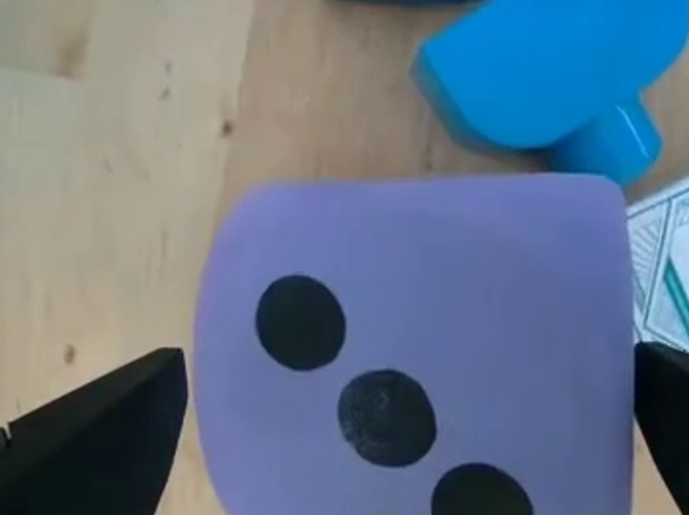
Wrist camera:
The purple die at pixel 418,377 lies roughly 0.6 cm from the fingertips.
